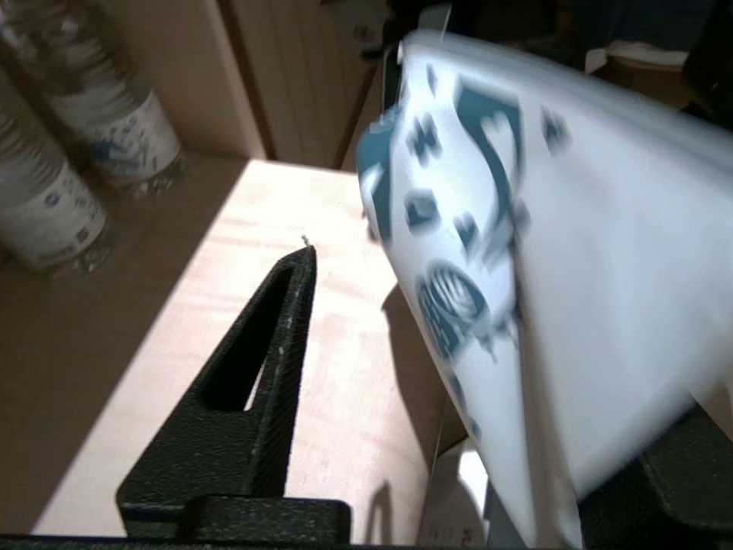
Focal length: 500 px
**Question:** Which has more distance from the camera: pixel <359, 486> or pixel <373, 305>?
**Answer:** Pixel <373, 305>, by depth.

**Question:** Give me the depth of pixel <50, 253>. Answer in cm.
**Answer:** That's 35.8 cm.

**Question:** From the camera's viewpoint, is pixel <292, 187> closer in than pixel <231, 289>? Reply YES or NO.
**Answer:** NO

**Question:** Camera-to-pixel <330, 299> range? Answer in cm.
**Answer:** Roughly 36.1 cm from the viewpoint.

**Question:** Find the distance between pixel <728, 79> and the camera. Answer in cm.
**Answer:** I'd say 36.4 cm.

